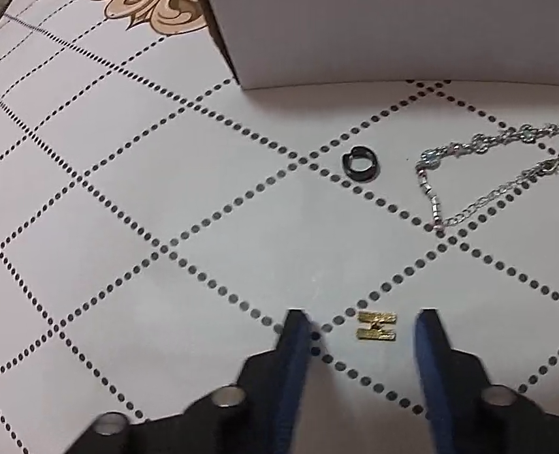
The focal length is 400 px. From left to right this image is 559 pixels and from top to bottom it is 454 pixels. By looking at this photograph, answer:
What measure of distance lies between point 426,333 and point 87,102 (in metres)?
0.194

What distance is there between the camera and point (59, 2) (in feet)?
0.800

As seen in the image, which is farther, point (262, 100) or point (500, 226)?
point (262, 100)

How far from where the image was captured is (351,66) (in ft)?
0.495

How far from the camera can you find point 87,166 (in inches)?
6.83

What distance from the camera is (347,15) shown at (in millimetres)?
125

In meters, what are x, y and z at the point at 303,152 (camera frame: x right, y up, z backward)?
(0.009, 0.029, -0.153)

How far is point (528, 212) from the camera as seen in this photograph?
0.127 m

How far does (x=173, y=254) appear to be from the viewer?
0.148 m

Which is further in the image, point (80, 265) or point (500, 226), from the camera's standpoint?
point (80, 265)

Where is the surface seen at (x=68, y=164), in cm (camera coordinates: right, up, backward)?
(-10.5, 2.9, -17.6)

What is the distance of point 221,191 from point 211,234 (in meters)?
0.018

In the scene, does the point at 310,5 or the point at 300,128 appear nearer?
the point at 310,5

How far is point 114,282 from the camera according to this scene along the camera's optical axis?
0.490 feet

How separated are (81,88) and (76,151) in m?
0.044

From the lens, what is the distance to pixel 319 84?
164 mm

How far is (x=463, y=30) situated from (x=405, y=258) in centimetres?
8.8

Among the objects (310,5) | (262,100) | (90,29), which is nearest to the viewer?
(310,5)

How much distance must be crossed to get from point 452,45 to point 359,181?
0.215ft

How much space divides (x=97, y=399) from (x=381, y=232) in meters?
0.126

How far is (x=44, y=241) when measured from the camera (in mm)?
164

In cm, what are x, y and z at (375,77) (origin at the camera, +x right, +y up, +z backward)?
(3.9, 6.3, -15.7)

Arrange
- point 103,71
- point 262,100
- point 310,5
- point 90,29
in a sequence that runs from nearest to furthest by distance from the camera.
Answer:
1. point 310,5
2. point 262,100
3. point 103,71
4. point 90,29
